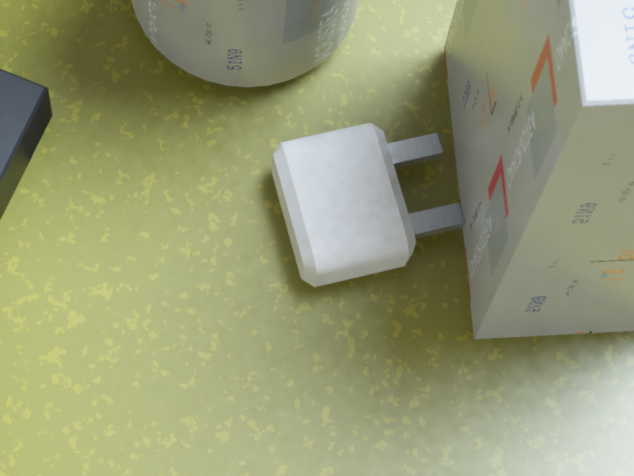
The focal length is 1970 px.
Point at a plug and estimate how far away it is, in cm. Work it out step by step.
Position in the image: (354, 201)
Edges: (352, 127), (385, 269)
Apparent span = √((385 − 352)² + (269 − 127)²) = 146 px
Real span ≈ 4.1 cm
Depth = focal length × real span ÷ apparent span = 1970 × 4.1 ÷ 146 = 55.3 cm
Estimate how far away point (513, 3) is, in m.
0.471
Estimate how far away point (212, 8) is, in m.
0.526
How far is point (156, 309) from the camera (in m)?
0.552
